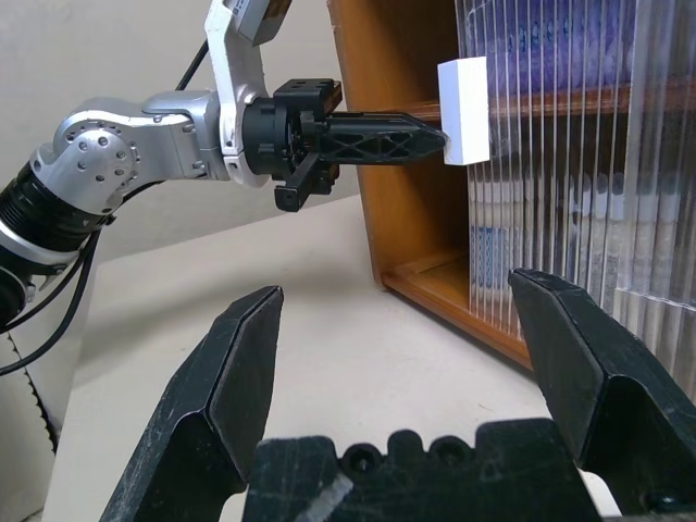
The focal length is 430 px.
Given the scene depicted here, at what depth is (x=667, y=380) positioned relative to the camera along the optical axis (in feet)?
0.208

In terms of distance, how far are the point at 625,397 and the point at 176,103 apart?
26.1 cm

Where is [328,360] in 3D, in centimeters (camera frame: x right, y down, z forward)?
(-1.0, 6.6, 28.3)

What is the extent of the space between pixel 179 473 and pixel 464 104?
8.31 inches

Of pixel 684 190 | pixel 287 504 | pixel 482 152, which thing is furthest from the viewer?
pixel 482 152

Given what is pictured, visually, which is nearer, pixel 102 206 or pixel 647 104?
pixel 647 104

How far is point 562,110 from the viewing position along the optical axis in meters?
0.190

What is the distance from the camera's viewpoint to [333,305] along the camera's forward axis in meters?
0.368

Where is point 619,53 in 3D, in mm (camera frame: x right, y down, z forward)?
(107, -80, 163)

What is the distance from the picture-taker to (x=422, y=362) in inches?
10.75

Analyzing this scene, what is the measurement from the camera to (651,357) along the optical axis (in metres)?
0.067

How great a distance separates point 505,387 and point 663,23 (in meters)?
0.182

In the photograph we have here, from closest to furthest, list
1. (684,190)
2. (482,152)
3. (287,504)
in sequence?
(287,504) < (684,190) < (482,152)

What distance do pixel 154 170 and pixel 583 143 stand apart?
237mm

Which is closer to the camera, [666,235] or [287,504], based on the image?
[287,504]

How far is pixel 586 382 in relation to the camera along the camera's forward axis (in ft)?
0.226

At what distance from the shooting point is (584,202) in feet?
0.631

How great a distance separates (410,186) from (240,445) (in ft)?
1.010

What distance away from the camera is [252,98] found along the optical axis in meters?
0.250

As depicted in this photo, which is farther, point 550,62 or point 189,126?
point 189,126

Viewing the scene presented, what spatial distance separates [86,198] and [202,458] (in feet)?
0.811

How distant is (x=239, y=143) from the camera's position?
24.6cm

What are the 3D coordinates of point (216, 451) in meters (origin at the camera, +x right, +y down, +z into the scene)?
(-0.020, 0.031, 0.068)
